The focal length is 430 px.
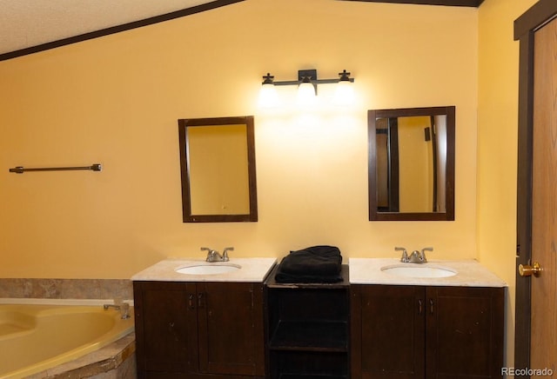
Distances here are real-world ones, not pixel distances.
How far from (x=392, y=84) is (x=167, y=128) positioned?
56.4 inches

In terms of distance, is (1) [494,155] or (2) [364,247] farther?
(2) [364,247]

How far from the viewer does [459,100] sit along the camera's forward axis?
8.21 feet

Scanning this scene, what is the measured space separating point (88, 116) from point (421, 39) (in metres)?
2.16

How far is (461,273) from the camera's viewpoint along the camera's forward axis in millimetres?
2260

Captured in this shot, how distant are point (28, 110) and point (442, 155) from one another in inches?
107

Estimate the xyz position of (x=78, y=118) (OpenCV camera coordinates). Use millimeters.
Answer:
(-1329, -472, 2857)

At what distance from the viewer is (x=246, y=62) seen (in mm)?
2672

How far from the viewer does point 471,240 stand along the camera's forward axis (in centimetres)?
255

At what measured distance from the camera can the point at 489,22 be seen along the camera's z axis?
2275 millimetres

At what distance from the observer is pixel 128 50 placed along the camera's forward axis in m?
2.77

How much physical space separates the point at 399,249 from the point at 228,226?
107cm

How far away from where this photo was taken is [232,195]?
2730 mm

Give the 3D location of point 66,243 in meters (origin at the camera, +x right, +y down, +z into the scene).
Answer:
(-1.46, 0.37, 2.95)

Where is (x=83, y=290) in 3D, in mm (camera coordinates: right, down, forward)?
(-1341, 696, 2949)

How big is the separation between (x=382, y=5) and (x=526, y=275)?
5.59ft

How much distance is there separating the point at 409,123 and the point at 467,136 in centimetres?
34

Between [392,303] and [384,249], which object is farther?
[384,249]

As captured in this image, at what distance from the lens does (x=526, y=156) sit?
174 centimetres

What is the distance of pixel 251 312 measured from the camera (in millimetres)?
2291
